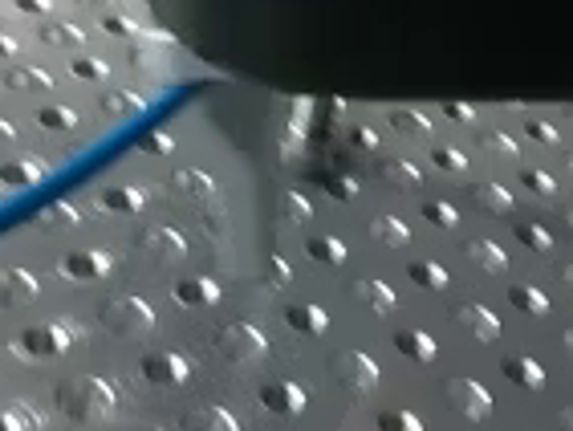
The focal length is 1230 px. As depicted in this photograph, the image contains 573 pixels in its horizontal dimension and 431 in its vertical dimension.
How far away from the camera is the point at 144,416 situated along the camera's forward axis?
0.197 meters

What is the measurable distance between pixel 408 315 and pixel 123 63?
91 mm

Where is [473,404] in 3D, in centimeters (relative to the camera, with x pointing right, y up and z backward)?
(3.2, -3.2, -21.0)

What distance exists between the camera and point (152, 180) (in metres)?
0.243

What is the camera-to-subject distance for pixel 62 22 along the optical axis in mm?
282

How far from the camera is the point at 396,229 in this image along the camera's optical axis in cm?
24.4

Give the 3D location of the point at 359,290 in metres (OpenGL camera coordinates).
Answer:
(0.014, -0.014, -0.228)

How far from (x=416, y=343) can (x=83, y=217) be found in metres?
0.065

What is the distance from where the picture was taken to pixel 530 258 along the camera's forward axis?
24.2cm

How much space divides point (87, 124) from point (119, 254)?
39 millimetres

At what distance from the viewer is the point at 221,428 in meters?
0.197

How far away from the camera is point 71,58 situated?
0.888 feet

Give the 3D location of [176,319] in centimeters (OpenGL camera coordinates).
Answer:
(-1.9, -1.8, -21.5)

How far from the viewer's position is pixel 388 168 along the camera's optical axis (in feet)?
0.851

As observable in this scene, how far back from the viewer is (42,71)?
266mm

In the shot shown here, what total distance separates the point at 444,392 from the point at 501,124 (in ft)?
0.286

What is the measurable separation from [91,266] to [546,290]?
0.086m
